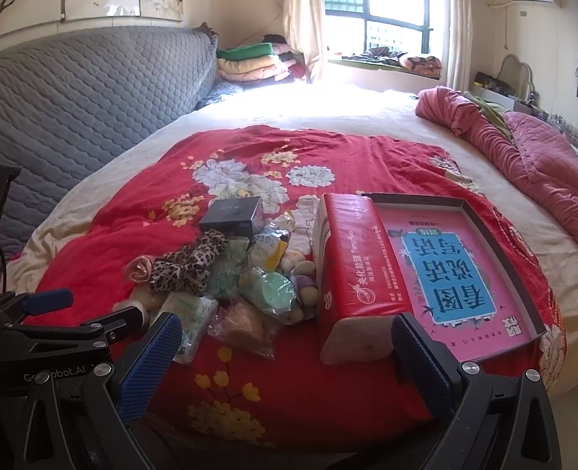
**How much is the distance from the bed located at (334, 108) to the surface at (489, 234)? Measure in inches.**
Looks like 37.4 inches.

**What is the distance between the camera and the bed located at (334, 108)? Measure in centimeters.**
Estimated at 106.6 centimeters.

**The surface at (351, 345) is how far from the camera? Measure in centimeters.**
The depth is 20.7 centimeters.

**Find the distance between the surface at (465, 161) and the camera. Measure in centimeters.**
That's 65.5 centimeters.

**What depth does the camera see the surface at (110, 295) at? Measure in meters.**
About 0.292 meters from the camera.

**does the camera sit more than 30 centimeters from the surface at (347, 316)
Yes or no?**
no

